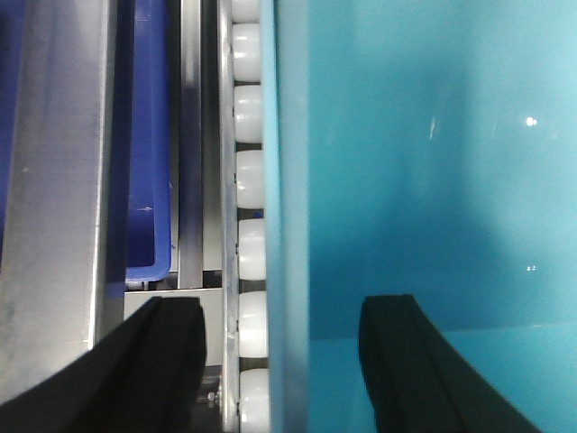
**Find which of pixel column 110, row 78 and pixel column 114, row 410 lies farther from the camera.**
pixel column 110, row 78

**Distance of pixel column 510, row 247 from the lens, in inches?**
8.3 inches

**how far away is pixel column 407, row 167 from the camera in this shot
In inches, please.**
8.5 inches

